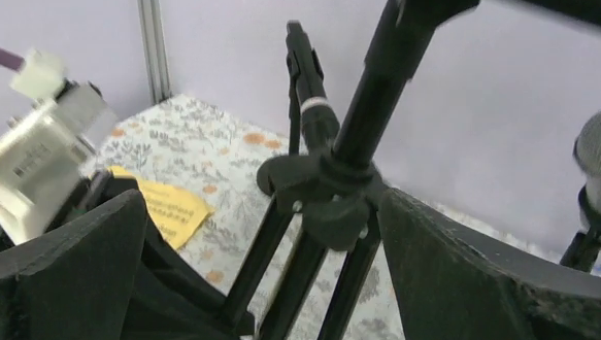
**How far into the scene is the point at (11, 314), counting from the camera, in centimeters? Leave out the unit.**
7.1

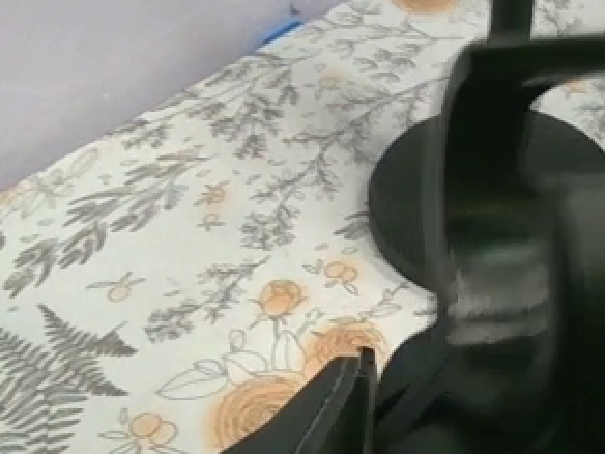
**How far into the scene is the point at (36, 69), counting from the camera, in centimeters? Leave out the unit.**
42.2

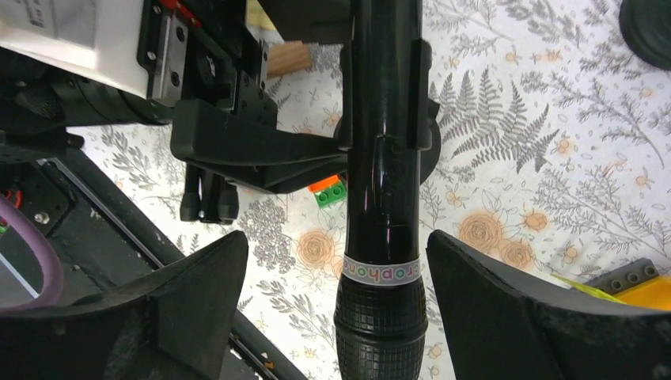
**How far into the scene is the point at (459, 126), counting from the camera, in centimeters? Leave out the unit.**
36.0

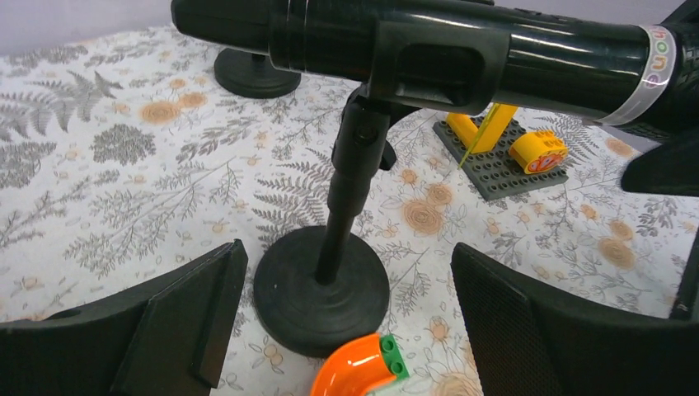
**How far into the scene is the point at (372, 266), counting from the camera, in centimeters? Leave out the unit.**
30.7

